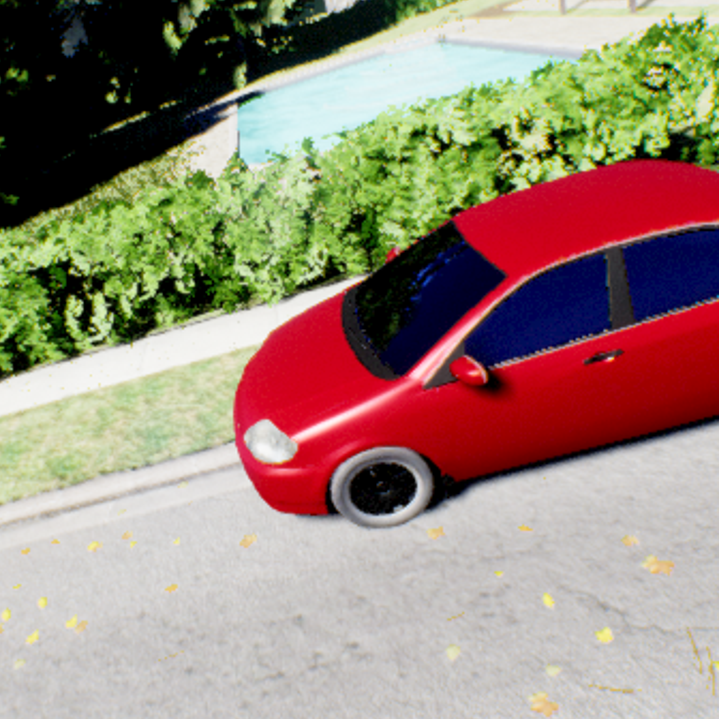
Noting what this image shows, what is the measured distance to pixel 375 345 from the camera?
5.12 m

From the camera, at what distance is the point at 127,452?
6.51 m

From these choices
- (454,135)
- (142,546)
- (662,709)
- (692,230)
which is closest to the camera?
(662,709)

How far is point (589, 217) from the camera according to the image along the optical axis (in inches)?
195

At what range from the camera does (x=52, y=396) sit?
26.2ft

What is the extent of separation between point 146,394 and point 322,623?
12.7 ft

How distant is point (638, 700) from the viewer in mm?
3803

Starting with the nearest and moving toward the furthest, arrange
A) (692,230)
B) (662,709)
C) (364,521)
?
1. (662,709)
2. (692,230)
3. (364,521)

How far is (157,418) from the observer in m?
6.97

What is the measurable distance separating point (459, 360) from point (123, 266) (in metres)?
5.52

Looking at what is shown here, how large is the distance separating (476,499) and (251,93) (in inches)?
1263

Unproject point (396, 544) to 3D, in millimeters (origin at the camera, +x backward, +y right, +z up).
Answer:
(-4989, 210, -1265)

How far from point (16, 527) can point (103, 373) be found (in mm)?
2616

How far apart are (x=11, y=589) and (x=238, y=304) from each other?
4.79m

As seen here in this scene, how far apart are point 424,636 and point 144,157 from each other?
23394mm

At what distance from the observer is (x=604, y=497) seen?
5026 mm

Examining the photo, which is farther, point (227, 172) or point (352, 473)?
point (227, 172)

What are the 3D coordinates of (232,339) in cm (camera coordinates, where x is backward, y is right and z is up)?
(-825, -160, 26)

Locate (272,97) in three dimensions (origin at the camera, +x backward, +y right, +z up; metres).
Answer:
(-34.01, -4.54, 13.50)

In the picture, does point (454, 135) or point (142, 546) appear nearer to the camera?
point (142, 546)

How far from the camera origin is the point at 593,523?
15.9 ft

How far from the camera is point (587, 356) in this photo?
471 cm

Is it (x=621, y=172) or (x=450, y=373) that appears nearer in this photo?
(x=450, y=373)
